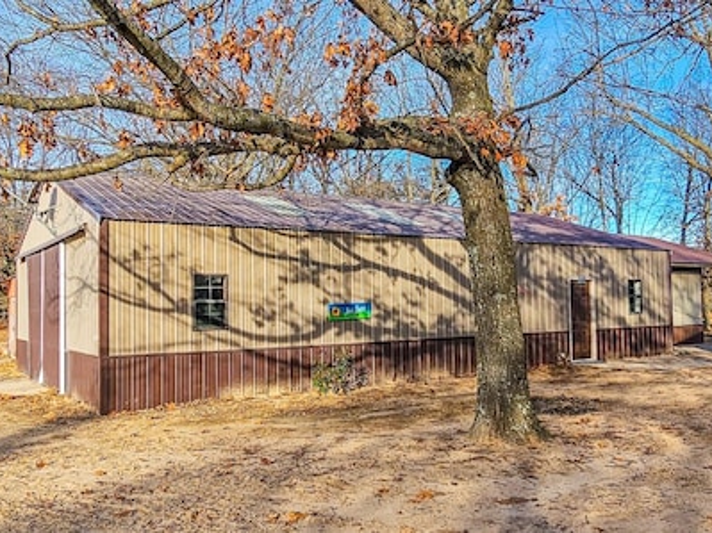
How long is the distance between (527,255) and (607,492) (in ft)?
35.9

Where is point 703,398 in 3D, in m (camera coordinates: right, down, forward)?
(5.09, 1.93, 10.91)

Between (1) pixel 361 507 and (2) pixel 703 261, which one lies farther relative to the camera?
(2) pixel 703 261

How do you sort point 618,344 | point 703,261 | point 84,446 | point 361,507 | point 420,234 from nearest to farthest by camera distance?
1. point 361,507
2. point 84,446
3. point 420,234
4. point 618,344
5. point 703,261

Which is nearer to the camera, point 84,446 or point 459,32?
point 459,32

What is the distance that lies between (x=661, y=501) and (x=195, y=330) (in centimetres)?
823

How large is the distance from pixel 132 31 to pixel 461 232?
11.2 metres

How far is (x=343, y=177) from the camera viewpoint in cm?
2941

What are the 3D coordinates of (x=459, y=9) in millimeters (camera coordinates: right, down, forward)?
(1093, -2710, 7928)

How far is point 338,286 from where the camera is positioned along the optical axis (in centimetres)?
1368

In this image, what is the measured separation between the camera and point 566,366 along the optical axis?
16.3 metres

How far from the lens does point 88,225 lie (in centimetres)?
1195

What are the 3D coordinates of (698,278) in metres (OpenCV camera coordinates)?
(10.54, 0.38, 22.95)

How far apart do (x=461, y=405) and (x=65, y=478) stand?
5710mm

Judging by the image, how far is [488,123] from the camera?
263 inches

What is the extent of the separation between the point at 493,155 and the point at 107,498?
4.52 metres

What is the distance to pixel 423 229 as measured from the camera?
1544 centimetres

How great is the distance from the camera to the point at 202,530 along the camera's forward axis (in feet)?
16.8

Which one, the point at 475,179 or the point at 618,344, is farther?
the point at 618,344

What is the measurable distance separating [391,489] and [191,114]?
3.37m

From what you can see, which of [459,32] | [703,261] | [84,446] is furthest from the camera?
[703,261]

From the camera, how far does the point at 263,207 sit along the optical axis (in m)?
14.4

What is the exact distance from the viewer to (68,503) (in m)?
5.99
